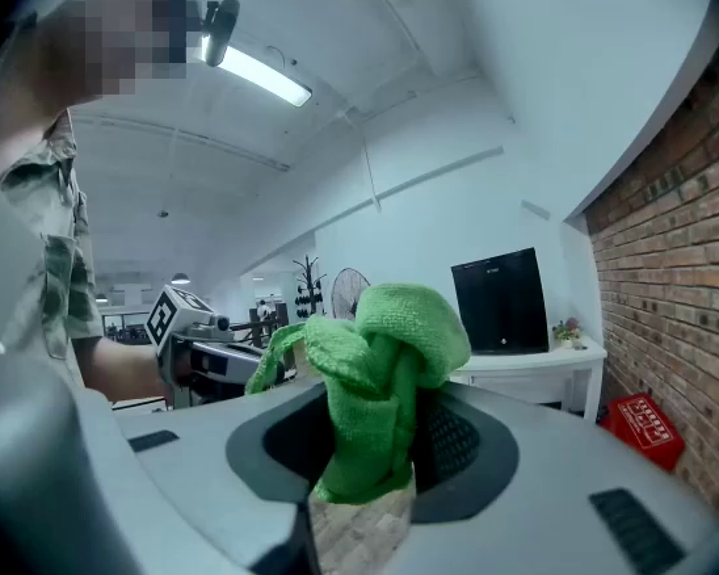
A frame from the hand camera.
**For this image, is the camera closer to the spot at (305, 146) or not, when compared with the bunched green cloth at pixel (391, 345)?**
Nope

**For this image, is the camera closer to the spot at (268, 397) or not, when compared with the spot at (221, 269)?**
Yep

**For this image, is the camera closer to the spot at (320, 183) or not, when compared with the spot at (327, 360)?**
Nope

**For this image, is the camera closer to the spot at (517, 267) or not, when compared with the spot at (465, 125)?**
Yep

